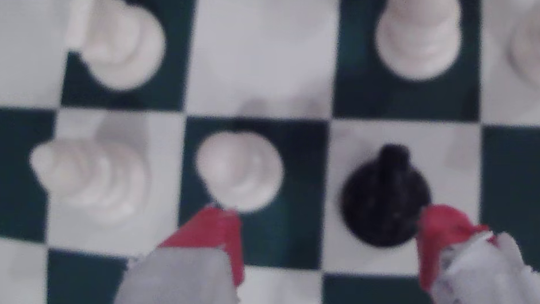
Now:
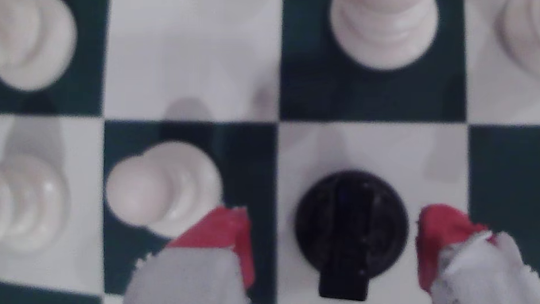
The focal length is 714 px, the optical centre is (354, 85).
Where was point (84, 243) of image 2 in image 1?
[164, 215]
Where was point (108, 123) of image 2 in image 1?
[189, 118]
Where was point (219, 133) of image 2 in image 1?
[282, 127]
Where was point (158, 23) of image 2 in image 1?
[235, 38]
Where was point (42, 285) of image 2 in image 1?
[123, 252]
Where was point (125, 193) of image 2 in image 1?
[217, 159]
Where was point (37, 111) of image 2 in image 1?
[127, 107]
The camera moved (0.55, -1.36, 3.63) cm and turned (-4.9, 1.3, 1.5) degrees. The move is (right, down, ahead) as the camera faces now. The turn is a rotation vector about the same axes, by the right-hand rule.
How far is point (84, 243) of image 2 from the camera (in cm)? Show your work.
In image 1: (164, 215)
Lens distortion: too large to triangulate
Depth by eye ≈ 13.6 cm
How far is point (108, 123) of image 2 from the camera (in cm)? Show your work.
In image 1: (189, 118)
Lens distortion: too large to triangulate
Depth by eye ≈ 14.0 cm
